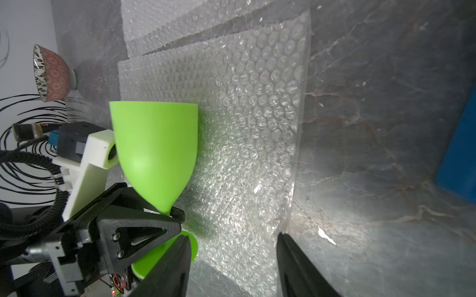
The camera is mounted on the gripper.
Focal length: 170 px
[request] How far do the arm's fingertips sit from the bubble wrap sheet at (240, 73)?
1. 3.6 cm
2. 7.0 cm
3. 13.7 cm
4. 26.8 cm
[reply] 3. 13.7 cm
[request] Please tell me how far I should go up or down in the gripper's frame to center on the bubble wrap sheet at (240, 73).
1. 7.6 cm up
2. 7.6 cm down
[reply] 1. 7.6 cm up
